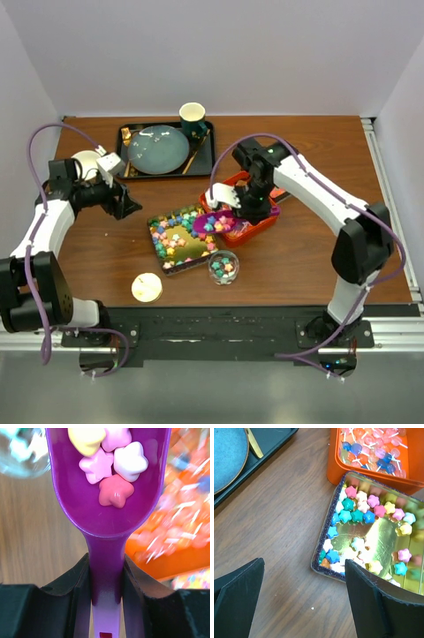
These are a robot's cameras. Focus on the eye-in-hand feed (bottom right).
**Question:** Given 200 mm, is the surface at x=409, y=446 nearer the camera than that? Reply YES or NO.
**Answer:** NO

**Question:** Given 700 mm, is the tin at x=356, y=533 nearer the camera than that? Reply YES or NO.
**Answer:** YES

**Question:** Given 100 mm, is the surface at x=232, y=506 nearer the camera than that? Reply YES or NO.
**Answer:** NO

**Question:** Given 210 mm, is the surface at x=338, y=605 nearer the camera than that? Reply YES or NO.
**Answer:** NO

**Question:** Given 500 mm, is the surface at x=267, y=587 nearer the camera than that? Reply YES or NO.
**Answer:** YES

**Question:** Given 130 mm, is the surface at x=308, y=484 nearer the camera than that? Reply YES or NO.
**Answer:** NO

